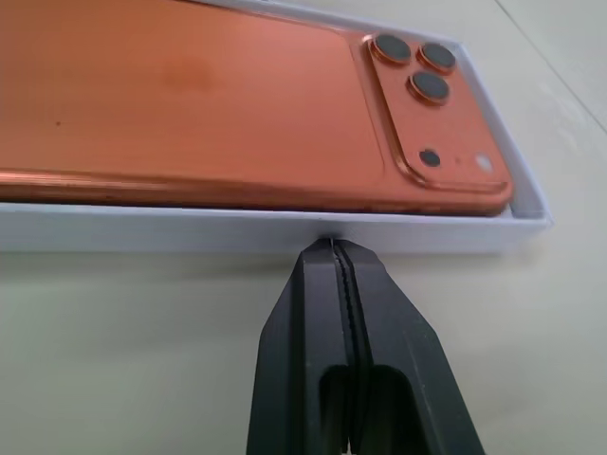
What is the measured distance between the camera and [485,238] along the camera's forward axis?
11.2cm

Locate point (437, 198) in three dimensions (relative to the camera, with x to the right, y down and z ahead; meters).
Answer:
(0.039, -0.008, 0.104)

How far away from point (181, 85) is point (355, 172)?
51mm

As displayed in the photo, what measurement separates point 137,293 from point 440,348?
7.0 cm

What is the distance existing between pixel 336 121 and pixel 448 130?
0.123 ft

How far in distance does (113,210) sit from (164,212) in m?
0.010

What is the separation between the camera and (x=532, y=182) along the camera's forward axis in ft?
0.410

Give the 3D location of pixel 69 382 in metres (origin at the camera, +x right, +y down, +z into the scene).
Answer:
(-0.050, 0.034, 0.080)

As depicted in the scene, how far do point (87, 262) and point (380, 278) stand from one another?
7.0cm

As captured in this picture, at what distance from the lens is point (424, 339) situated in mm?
63

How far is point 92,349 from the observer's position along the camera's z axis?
0.085 metres

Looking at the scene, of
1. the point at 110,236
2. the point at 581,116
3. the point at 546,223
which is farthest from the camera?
the point at 581,116

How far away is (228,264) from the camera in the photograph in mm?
97

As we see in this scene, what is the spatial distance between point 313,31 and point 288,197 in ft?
0.246

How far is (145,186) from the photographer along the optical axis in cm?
8.0

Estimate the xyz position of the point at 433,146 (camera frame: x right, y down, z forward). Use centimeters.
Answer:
(4.0, -2.4, 11.1)

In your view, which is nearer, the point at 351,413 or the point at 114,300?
the point at 351,413

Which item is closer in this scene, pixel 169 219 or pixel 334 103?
pixel 169 219

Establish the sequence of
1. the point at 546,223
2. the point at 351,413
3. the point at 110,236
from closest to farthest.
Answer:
the point at 351,413 < the point at 110,236 < the point at 546,223

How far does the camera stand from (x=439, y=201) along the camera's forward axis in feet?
0.340

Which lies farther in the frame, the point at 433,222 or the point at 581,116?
the point at 581,116

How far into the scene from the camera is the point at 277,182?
89mm

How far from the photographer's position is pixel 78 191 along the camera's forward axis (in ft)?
0.252
